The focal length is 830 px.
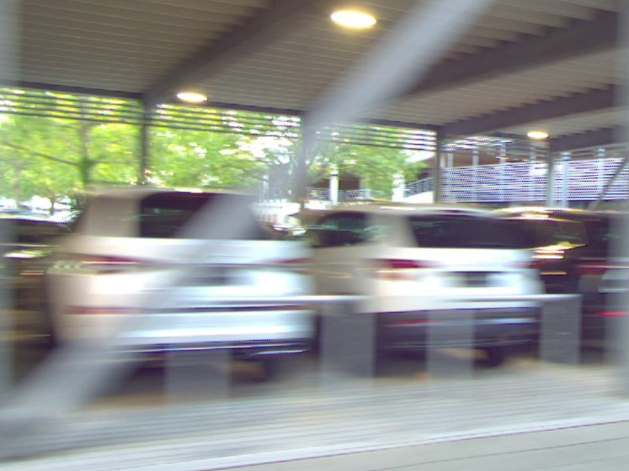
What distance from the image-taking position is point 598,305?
26.2 ft

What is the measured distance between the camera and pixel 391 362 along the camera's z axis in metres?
7.83

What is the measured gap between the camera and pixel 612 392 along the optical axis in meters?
6.43

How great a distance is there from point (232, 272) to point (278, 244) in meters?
0.42

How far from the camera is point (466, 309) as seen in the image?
23.6ft

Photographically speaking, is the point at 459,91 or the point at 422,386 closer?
the point at 422,386

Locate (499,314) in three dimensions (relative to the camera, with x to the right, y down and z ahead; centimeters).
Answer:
(170, 70, 743)

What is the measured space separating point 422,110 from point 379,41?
2288cm

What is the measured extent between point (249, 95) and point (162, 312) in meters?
20.8

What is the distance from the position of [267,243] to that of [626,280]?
3069mm

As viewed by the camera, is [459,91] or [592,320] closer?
[592,320]

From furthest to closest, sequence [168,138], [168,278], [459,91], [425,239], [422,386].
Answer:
[168,138] → [459,91] → [425,239] → [422,386] → [168,278]

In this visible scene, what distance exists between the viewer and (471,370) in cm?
743

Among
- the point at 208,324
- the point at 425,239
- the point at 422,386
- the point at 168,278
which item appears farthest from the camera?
the point at 425,239

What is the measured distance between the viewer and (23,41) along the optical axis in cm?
2038

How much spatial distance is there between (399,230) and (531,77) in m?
15.7

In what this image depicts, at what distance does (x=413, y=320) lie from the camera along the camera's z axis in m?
7.00

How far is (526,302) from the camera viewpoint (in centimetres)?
751

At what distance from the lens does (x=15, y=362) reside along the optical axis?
7.85m

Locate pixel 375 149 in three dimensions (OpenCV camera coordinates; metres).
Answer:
(3.56, -4.72, 47.28)

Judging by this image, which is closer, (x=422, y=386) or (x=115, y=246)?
(x=115, y=246)

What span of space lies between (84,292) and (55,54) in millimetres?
16563

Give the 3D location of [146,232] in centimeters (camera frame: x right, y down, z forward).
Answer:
(-118, -2, 614)
